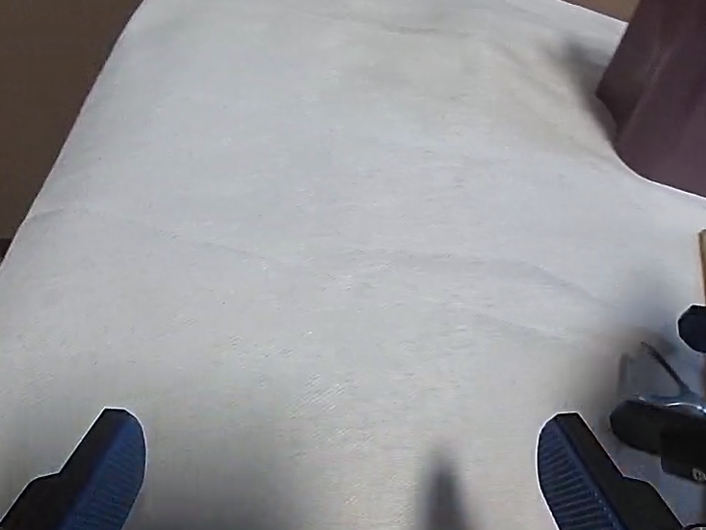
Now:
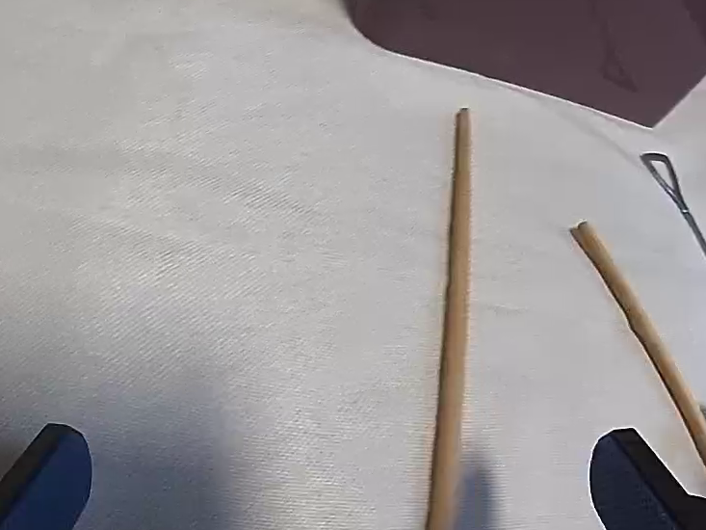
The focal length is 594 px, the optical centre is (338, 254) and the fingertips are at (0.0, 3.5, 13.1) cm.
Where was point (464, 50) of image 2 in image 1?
[700, 179]
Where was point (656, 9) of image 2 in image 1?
out of view
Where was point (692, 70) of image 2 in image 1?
out of view
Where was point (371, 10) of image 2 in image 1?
[631, 143]
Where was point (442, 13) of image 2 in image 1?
[684, 150]
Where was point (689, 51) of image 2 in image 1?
out of view
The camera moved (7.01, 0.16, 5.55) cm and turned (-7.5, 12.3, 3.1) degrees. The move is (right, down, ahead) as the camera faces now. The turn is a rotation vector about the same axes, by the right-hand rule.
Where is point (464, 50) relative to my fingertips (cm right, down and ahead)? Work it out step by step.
Match in image 1: (700, 179)
Lens distortion: too large to triangulate
Depth ≈ 23.3 cm
Right of the camera ≈ 5.3 cm
Down from the camera ≈ -8.5 cm
Offset = (right, down, depth) − fingertips = (5.3, -8.5, 23.3) − (0.0, 3.5, 13.1) = (5.3, -12.0, 10.2) cm
Is that point where the fingertips would close? no
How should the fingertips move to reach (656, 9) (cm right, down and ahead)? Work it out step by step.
Match in image 1: out of view, so can't triangulate
Depth ≈ 21.0 cm
Right of the camera ≈ 13.5 cm
Down from the camera ≈ -10.4 cm
Offset = (right, down, depth) − fingertips = (13.5, -10.4, 21.0) − (0.0, 3.5, 13.1) = (13.5, -13.9, 7.9) cm
Is that point where the fingertips would close? no
